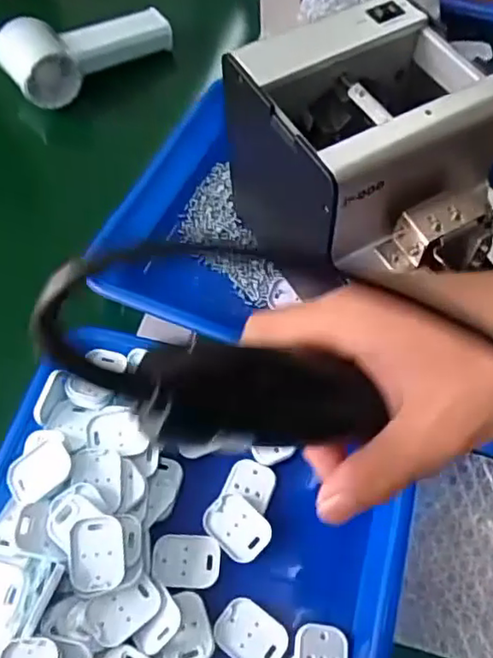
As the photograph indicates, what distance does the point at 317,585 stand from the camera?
1.165 ft

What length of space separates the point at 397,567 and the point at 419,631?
3.6 centimetres

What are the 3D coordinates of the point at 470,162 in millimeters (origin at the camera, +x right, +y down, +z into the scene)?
(135, -100, 375)

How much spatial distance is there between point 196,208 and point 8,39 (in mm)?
215

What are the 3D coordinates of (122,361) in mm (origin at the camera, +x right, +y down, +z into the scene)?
(-83, 22, 419)

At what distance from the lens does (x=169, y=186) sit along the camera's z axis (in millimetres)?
489

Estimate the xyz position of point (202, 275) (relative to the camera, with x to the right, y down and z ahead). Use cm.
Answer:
(-3.3, -3.9, 46.9)

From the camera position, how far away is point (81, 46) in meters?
0.55

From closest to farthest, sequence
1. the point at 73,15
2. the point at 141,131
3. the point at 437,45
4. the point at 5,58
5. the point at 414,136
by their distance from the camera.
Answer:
the point at 414,136
the point at 437,45
the point at 5,58
the point at 141,131
the point at 73,15

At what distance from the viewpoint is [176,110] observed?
0.66 m

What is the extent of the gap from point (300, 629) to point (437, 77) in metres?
0.34

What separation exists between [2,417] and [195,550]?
495 millimetres

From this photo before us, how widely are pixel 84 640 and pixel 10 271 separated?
0.47 meters

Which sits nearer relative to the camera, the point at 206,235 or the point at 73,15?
the point at 206,235

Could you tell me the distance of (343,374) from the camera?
0.23m

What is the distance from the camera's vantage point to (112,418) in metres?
0.38

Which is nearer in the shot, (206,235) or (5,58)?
(206,235)

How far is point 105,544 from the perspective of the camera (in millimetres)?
344

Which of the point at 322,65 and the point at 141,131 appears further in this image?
the point at 141,131

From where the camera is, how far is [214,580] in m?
0.36

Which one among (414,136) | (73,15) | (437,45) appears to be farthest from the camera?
(73,15)

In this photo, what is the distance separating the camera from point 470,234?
363 millimetres

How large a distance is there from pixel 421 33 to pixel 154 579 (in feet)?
1.20
